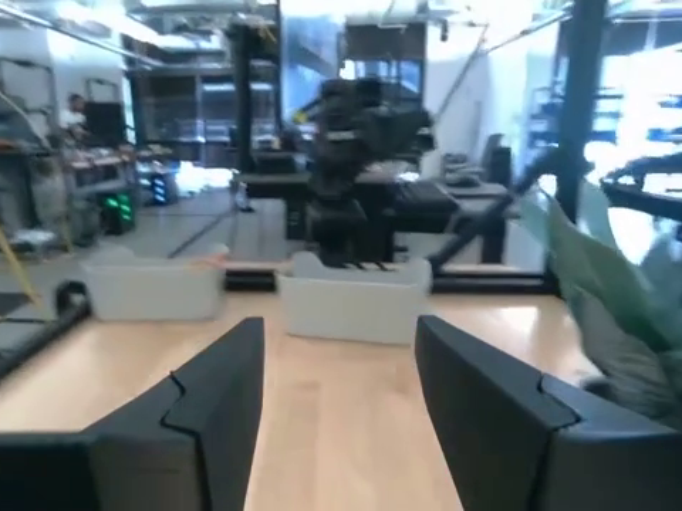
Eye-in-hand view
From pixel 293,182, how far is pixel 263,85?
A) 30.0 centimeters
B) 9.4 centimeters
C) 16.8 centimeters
A
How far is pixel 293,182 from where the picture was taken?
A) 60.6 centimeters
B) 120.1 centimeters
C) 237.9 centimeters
B
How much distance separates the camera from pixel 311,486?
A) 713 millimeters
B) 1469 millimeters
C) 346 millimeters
C
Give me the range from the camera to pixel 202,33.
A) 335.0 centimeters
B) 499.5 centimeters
B
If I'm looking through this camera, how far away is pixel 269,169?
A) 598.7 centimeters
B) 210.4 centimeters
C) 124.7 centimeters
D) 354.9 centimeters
C
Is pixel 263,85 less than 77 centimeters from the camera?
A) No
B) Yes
A
